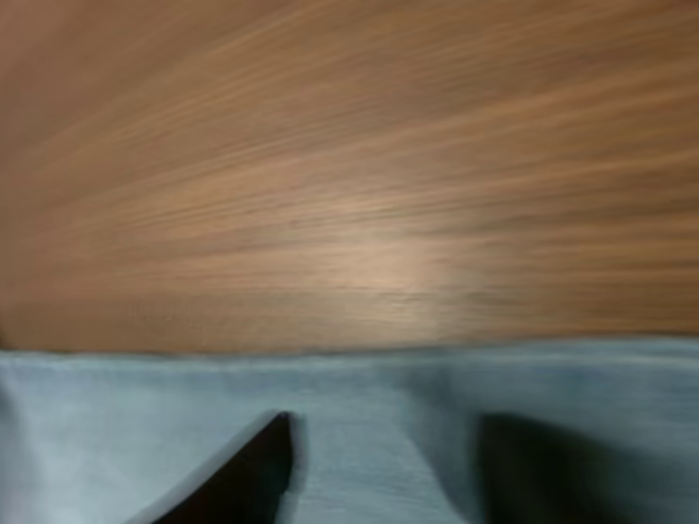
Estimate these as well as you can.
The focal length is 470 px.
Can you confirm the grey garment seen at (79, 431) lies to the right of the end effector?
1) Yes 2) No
2) No
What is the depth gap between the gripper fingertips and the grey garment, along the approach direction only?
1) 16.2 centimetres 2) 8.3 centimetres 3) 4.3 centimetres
2) 8.3 centimetres
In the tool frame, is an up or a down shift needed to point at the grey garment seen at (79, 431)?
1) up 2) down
2) down
